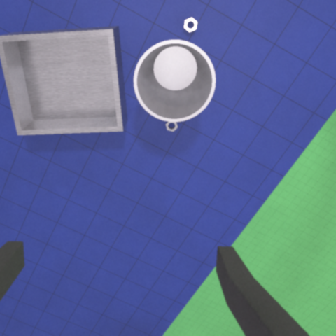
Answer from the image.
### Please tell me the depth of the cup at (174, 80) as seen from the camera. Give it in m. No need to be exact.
The depth is 0.43 meters.

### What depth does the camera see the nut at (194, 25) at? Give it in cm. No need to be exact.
The camera is 40 centimeters from the nut at (194, 25).

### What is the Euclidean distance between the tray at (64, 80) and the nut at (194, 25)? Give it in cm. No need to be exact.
That's roughly 16 centimeters.

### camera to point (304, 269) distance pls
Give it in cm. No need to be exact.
Somewhere near 144 centimeters.

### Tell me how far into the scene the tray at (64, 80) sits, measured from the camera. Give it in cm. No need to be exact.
It's roughly 44 centimeters from the lens.

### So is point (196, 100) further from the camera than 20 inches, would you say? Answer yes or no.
No

